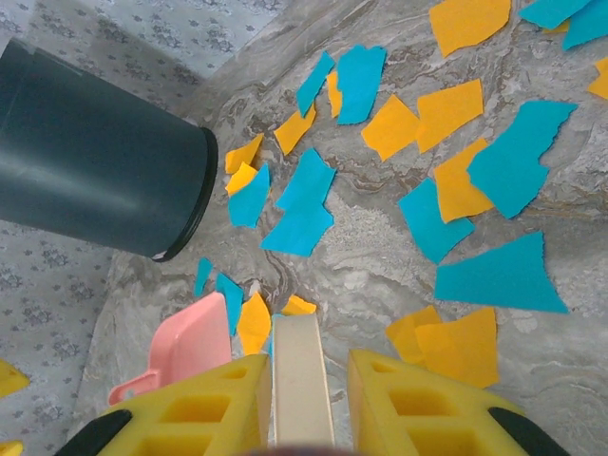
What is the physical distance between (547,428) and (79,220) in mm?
514

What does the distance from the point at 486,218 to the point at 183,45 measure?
576 millimetres

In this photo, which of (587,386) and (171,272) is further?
(171,272)

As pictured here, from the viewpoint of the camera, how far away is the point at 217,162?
547mm

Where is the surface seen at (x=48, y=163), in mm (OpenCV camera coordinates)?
(-291, -73, 417)

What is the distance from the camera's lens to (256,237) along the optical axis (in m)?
0.421

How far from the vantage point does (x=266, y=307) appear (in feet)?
1.213

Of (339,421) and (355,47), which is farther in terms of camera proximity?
(355,47)

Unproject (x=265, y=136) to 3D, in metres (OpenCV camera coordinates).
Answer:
(-0.050, -0.117, 0.471)

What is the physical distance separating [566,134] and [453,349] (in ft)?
0.476

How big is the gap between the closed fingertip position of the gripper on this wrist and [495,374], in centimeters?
16.4

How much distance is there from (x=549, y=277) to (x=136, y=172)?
1.495 ft

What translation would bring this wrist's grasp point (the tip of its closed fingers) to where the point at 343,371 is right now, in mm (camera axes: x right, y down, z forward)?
(28, 75, 191)

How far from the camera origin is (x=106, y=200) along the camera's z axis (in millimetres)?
466

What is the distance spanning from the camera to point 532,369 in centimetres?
19.7

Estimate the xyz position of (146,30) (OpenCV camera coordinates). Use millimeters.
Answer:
(-254, -317, 589)

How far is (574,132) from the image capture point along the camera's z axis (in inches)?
8.45

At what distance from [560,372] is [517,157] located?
127 millimetres

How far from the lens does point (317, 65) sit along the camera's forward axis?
1.410 feet

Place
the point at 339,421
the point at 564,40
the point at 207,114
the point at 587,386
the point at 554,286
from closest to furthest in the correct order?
1. the point at 587,386
2. the point at 554,286
3. the point at 564,40
4. the point at 339,421
5. the point at 207,114

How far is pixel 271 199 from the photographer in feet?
1.375

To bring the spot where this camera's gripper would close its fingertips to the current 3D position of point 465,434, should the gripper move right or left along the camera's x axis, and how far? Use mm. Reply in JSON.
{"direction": "right", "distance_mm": 24}

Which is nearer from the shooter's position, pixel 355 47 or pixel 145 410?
pixel 145 410

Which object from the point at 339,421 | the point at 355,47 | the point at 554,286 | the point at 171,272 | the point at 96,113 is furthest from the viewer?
the point at 171,272

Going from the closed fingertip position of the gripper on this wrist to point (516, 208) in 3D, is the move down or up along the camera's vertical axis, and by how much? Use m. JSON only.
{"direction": "up", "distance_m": 0.047}

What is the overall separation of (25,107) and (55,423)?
2.007 ft

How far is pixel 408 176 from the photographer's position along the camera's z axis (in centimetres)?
29.2
